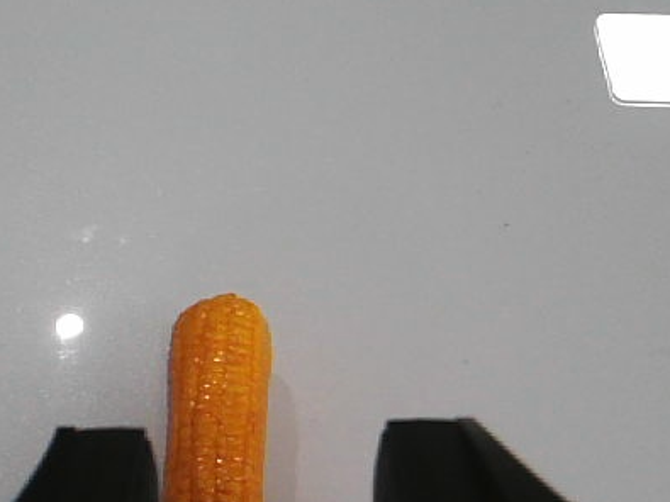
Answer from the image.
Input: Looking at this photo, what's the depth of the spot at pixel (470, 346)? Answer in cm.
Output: Approximately 40cm
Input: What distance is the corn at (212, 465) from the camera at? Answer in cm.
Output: Approximately 32cm
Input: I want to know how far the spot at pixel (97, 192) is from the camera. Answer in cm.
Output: Approximately 44cm
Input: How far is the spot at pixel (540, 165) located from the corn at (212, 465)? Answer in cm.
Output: Approximately 25cm
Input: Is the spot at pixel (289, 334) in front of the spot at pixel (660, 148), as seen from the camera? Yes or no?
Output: Yes
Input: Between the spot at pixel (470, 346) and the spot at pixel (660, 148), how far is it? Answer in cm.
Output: Approximately 17cm
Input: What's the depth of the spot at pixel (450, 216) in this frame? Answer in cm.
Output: Approximately 44cm
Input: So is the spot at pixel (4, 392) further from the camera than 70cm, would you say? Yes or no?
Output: No
